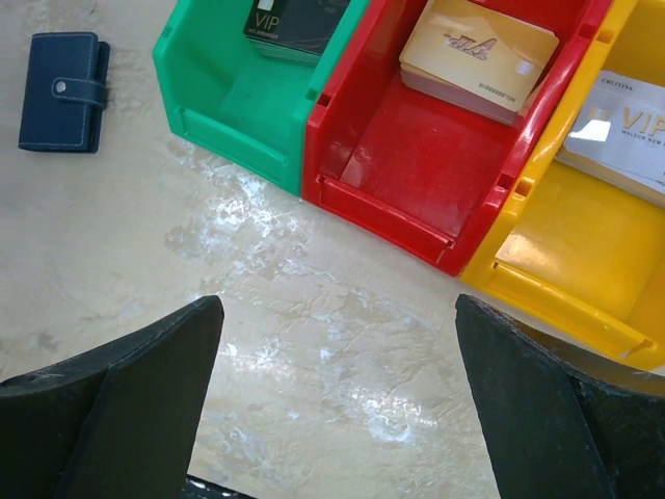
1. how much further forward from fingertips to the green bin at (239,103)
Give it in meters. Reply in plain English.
Roughly 0.230 m.
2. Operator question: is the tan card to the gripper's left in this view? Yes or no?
No
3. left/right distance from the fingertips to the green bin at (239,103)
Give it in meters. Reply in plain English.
Probably 0.083 m left.
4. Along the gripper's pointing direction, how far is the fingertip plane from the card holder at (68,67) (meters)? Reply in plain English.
0.274 m more.
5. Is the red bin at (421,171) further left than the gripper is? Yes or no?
No
